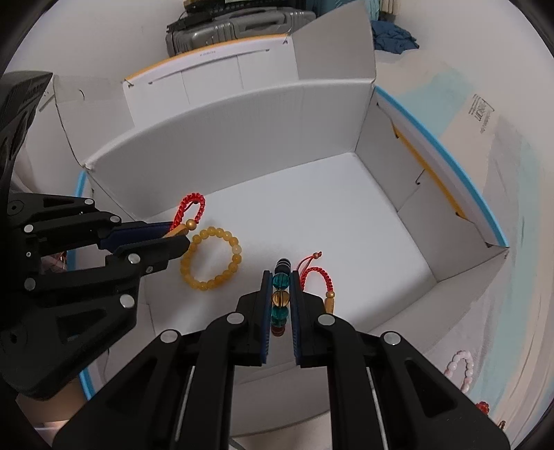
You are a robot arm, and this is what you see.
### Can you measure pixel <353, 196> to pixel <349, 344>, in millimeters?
Roughly 225 millimeters in a straight line.

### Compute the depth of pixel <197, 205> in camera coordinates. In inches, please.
Somewhere near 10.0 inches.

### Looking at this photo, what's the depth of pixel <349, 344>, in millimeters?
About 61 millimeters from the camera.

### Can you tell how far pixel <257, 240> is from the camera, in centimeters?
It's 23.5 centimeters away.

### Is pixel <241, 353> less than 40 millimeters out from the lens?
no

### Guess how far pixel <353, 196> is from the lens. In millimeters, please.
Around 261 millimeters.

